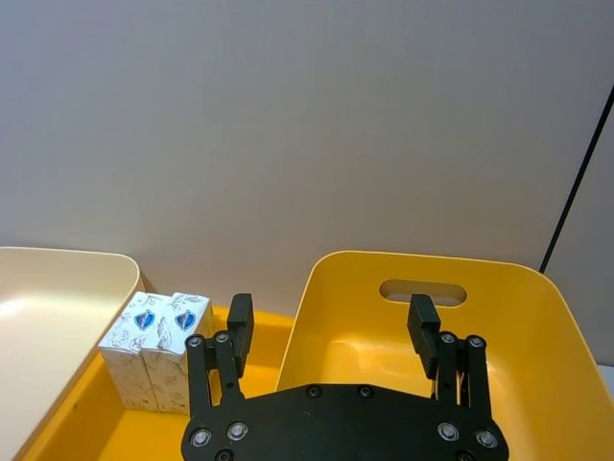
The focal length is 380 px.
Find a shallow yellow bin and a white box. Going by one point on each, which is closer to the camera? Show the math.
Shallow yellow bin: at (553, 408), depth: about 28.2 cm
White box: at (188, 314), depth: about 31.6 cm
Depths: 28.2 < 31.6
Closer to the camera: shallow yellow bin
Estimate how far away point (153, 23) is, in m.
0.266
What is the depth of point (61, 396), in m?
0.291
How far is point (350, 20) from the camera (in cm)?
23.8
